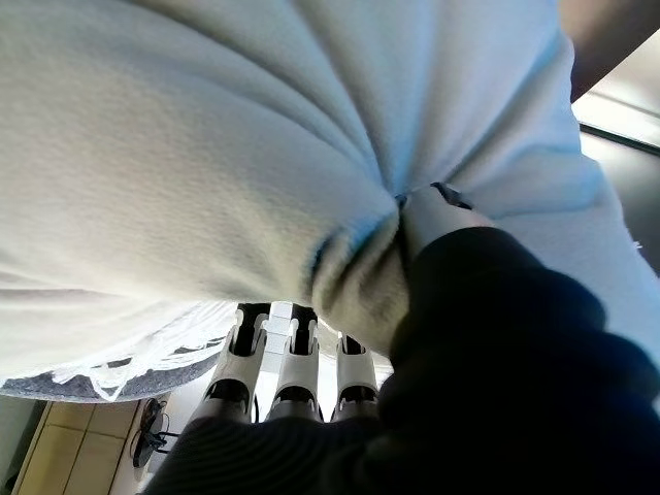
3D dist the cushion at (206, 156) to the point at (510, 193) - 3.9 inches
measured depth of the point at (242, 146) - 2.8 inches
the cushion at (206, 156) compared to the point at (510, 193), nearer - the cushion at (206, 156)
